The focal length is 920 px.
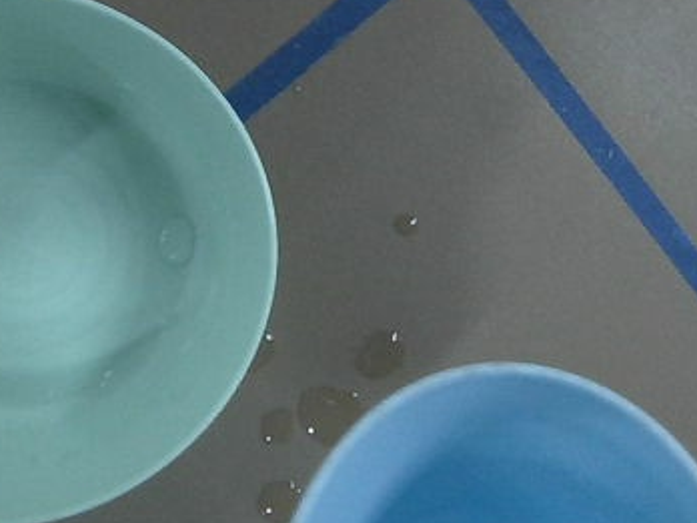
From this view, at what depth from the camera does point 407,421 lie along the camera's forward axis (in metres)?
0.158

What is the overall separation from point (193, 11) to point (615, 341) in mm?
161

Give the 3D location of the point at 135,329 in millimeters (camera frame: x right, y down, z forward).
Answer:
(-54, 17, 242)

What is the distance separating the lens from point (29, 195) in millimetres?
234

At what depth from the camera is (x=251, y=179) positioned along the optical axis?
213 mm

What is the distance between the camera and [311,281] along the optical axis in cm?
26.0

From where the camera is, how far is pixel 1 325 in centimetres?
23.5

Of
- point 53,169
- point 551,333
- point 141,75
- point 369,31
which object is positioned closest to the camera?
point 141,75

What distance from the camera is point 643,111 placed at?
0.923ft

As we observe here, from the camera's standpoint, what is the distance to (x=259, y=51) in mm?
248

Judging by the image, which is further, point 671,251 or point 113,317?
point 671,251

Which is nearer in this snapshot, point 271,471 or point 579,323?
point 271,471

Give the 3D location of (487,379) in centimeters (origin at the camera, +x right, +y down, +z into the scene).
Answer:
(2.3, 1.9, 15.3)

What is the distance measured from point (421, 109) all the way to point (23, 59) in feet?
0.348

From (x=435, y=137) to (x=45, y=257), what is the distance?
11.0 cm

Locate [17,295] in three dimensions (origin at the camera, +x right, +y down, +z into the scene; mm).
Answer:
(-81, 8, 236)

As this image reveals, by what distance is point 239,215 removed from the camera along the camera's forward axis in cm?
22.4

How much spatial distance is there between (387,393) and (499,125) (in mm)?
85

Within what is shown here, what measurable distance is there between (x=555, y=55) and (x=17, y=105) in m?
0.151

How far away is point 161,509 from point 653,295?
160mm

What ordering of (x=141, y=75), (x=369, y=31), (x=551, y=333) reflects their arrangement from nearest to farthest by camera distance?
(x=141, y=75), (x=369, y=31), (x=551, y=333)

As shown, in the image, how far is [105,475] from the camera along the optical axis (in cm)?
21.6
